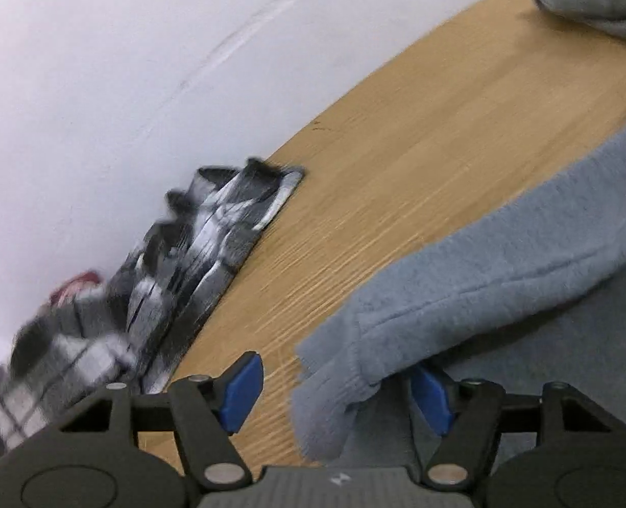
Question: how far between the surface at (16,357) and the surface at (225,55)
Reply in plain English.
Answer: Straight-line distance, the surface at (16,357) to the surface at (225,55): 18.7 inches.

Question: Judging from the image, how far is the wooden table @ (419,174) from the surface at (244,286)? Answer in a sentence.
Answer: The Euclidean distance from the wooden table @ (419,174) to the surface at (244,286) measures 7.6 inches.

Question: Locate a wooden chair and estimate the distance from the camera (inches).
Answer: No wooden chair in view, so I can't say.

Question: Is it the surface at (563,145) or the surface at (75,345) that's closer to the camera? Answer in a sentence.
Answer: In the comparison between the surface at (563,145) and the surface at (75,345), the closer to the camera is the surface at (563,145).

Question: At which pixel can you see a black-and-white plaid garment, and how far away, in inches?
Answer: (179,265), 17.9 inches

